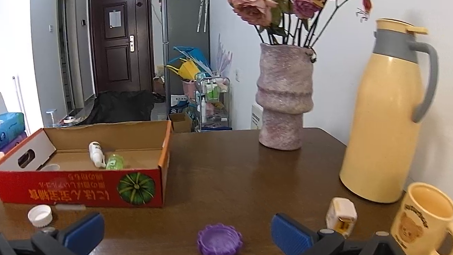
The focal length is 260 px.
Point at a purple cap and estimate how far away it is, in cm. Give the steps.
Position in the image: (220, 242)
Edge pixels: (197, 246), (242, 239)
Size in the image = √((242 - 197)² + (246 - 239)²) = 46 px
Physical size ≈ 5.5 cm
Depth = focal length × physical size / size in the image = 260 × 5.5 / 46 = 31.1 cm
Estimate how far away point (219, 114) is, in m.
2.14
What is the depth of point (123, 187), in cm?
37.5
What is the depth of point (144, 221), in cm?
36.4
